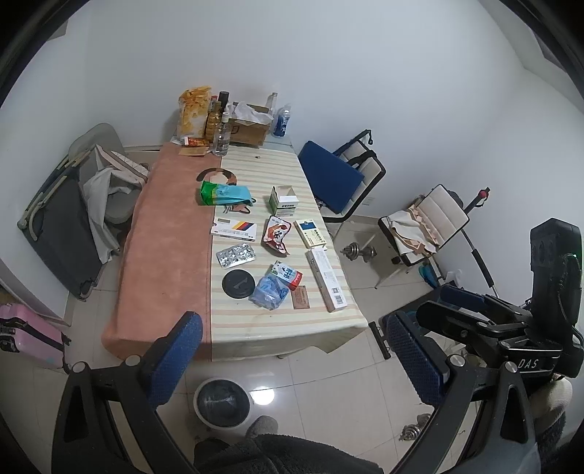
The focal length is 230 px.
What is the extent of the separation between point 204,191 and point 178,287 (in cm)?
35.8

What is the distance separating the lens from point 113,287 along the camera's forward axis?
3.512 ft

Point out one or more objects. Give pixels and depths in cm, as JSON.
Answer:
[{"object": "table", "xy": [171, 255], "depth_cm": 59.4}]

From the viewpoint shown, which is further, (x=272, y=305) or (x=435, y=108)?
(x=435, y=108)

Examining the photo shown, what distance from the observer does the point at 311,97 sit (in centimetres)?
111.3

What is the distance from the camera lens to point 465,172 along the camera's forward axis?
167.4cm

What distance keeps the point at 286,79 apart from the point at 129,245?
1140 millimetres

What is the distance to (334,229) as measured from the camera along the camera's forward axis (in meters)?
1.928

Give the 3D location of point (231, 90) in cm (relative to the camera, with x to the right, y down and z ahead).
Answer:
(-37.0, -89.2, 99.5)

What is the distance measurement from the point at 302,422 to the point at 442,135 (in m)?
2.288

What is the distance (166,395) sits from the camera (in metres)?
0.066

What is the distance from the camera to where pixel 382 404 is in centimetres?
114.9

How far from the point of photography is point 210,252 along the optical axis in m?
0.648

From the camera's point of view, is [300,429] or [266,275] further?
[300,429]

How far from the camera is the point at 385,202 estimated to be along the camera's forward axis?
2074 millimetres

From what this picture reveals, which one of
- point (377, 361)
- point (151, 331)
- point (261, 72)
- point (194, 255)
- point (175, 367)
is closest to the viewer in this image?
point (175, 367)

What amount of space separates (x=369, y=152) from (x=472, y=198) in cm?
130.1

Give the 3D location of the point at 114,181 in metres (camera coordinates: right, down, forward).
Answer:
(-1.039, -0.381, 0.916)
